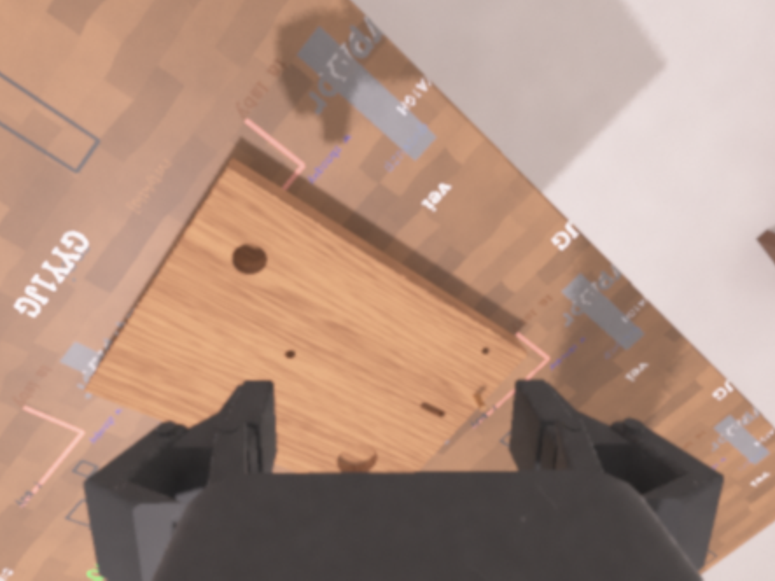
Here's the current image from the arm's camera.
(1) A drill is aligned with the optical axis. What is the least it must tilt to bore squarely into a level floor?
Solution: approx. 32 deg
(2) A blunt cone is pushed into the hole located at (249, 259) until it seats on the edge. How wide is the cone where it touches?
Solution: approx. 0.017m
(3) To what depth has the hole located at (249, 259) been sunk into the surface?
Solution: approx. 0.015m
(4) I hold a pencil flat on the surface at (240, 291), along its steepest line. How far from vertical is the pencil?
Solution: approx. 90 deg
